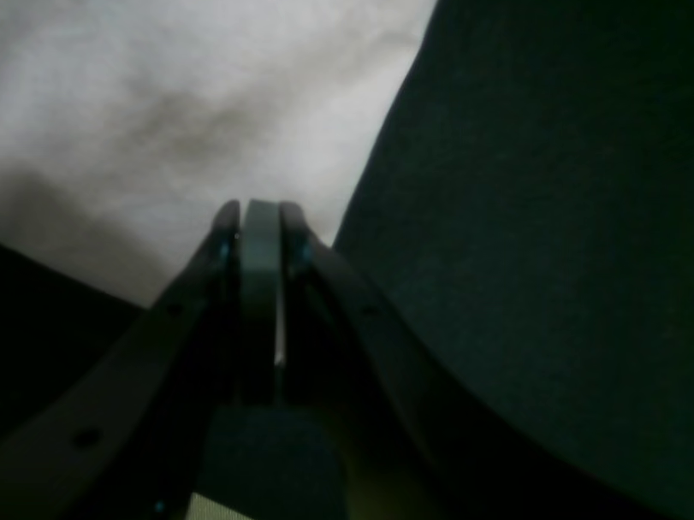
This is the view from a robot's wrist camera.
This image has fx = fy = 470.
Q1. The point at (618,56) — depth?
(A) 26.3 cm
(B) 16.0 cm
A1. (B) 16.0 cm

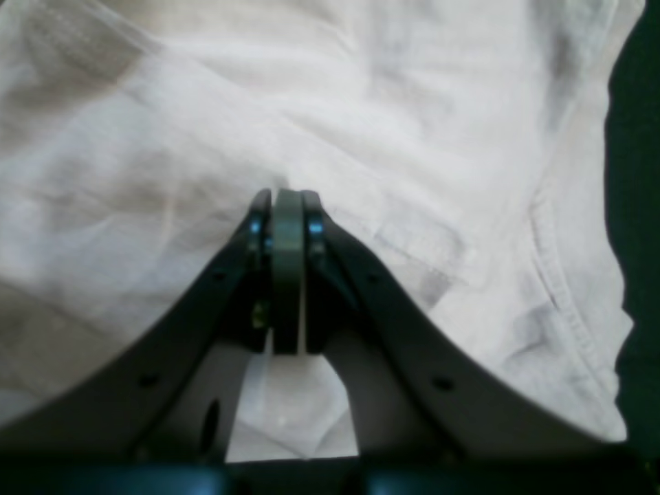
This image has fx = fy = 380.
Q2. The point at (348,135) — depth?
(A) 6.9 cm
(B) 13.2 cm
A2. (B) 13.2 cm

